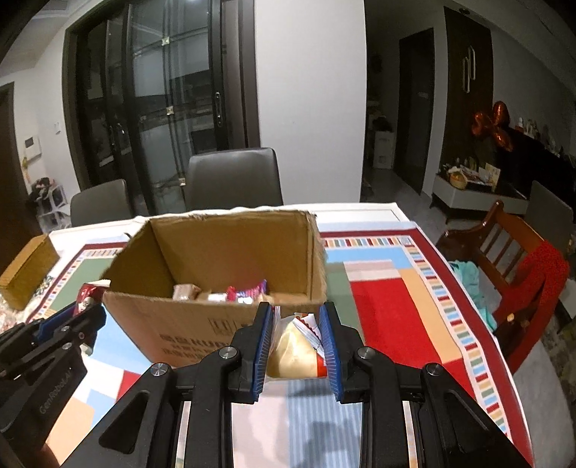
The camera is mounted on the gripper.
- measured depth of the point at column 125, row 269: 22.9 cm.
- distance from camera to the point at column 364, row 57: 94.2 cm.
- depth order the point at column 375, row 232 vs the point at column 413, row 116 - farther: The point at column 413, row 116.
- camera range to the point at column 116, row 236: 56.2 cm.
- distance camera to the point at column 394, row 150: 305.5 cm.
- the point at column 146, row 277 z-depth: 27.3 cm.
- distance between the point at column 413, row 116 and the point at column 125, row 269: 322.0 cm.
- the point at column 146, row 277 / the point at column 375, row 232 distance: 46.5 cm.
